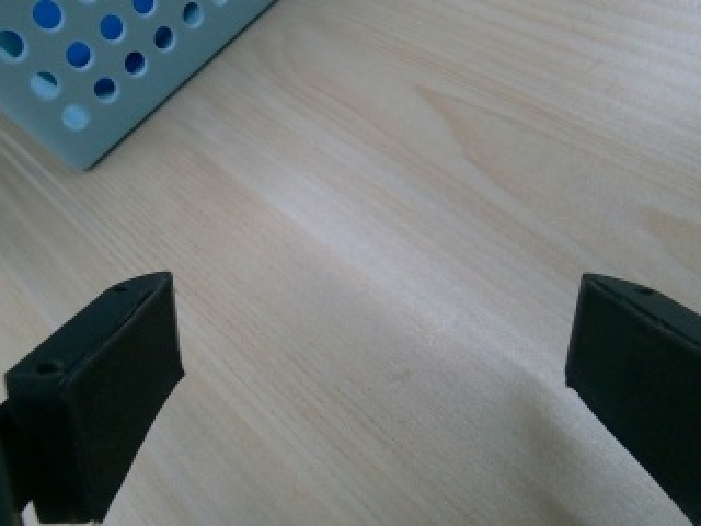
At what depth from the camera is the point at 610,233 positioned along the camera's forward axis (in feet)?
0.468

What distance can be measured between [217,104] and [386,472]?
5.90 inches

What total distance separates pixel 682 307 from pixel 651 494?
0.198ft

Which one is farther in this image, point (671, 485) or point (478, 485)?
point (478, 485)

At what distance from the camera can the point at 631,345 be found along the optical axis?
0.080 m

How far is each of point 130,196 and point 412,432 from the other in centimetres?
13.2

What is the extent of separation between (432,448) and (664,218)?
3.73 inches

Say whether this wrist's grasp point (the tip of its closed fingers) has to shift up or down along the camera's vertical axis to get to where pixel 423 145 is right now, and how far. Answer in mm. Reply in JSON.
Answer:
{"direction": "up", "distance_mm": 47}

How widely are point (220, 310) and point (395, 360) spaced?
57mm

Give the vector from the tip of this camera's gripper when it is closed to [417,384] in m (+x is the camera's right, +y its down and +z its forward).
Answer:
(0.015, 0.027, 0.019)

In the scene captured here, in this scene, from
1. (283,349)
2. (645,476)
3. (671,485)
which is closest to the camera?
(671,485)

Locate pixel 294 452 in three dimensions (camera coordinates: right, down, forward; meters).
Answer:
(-0.015, 0.051, 0.128)

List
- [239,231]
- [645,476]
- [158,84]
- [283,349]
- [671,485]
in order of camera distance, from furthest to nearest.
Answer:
[158,84] → [239,231] → [283,349] → [645,476] → [671,485]

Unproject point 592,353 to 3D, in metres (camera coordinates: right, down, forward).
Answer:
(0.044, 0.017, 0.089)

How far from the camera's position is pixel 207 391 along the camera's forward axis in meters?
0.139

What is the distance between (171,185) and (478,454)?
5.39 inches

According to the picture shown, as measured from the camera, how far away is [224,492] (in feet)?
0.415

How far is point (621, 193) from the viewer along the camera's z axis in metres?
0.147

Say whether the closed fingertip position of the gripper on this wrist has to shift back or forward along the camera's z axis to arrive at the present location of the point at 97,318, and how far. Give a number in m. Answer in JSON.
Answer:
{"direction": "back", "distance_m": 0.039}

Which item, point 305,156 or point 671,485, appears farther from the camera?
point 305,156

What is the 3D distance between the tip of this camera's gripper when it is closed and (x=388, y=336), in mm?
31

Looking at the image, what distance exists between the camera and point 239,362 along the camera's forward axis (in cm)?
14.2

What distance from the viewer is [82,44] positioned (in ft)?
0.517

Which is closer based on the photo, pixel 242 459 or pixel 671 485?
pixel 671 485

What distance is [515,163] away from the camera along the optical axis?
15.7 cm

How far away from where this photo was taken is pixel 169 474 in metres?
0.130

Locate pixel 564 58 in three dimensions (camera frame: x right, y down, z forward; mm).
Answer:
(76, -73, 173)
